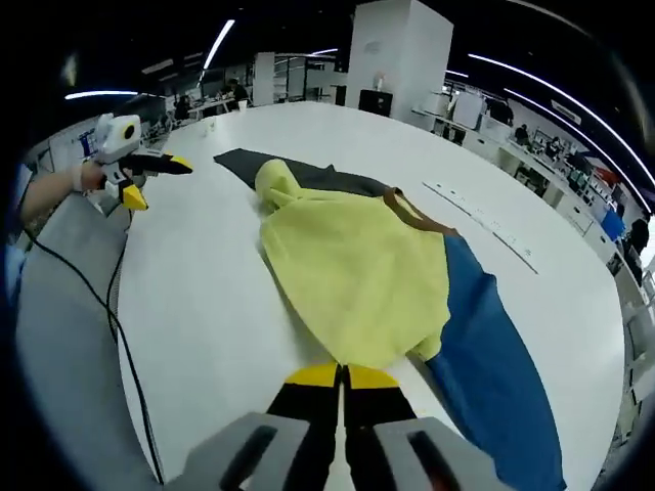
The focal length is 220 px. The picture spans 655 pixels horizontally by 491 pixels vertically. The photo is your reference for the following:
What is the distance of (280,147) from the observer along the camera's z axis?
49.2 centimetres

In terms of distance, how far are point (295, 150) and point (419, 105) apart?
2394 mm

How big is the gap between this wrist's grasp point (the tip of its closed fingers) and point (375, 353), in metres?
0.03

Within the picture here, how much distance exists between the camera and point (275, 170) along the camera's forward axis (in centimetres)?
28.7

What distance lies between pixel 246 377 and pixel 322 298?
3.73 inches

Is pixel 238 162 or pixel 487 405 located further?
pixel 238 162

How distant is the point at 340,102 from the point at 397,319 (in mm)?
3605

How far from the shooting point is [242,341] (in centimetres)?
16.7

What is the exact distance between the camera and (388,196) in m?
0.32

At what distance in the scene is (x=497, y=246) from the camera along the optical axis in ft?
0.95

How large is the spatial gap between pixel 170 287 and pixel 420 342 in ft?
0.87

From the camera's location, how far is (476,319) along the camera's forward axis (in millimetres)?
187

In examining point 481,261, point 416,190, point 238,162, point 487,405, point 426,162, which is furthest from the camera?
point 426,162

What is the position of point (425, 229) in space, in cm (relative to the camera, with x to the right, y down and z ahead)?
(11.7, -4.6, 27.5)

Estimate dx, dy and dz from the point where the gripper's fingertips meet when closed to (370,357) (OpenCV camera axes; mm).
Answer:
(12, 12, 16)

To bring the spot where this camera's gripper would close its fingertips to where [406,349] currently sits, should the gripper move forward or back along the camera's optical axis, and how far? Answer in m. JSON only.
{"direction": "forward", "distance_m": 0.028}

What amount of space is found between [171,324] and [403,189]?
408 mm

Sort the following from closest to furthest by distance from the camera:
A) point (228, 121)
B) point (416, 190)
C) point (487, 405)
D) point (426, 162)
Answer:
point (487, 405)
point (416, 190)
point (426, 162)
point (228, 121)

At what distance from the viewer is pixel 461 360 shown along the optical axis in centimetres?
15.9

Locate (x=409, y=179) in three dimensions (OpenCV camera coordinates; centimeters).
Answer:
(14.7, -17.5, 40.8)

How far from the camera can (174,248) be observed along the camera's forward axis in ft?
0.76

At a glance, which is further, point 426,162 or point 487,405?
point 426,162

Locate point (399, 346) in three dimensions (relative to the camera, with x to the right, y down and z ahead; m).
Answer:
(0.047, 0.065, 0.156)

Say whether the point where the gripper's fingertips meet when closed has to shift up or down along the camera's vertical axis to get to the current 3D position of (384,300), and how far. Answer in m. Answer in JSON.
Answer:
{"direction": "up", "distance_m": 0.025}

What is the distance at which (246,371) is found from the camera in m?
0.15

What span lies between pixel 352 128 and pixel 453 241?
653mm
